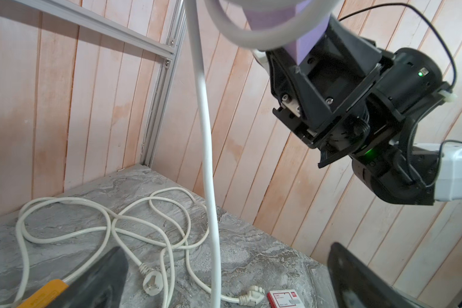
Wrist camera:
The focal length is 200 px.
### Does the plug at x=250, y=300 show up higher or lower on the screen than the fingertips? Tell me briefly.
The plug at x=250, y=300 is lower in the picture.

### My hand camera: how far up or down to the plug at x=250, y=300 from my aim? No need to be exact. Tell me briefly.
Approximately 34 cm down.

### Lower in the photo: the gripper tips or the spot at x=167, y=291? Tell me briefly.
The spot at x=167, y=291 is lower in the photo.

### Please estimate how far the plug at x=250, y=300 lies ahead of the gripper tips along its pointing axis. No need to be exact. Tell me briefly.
Around 15 cm forward.

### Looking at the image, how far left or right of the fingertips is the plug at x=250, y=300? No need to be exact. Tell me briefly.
Estimate: 4 cm right.

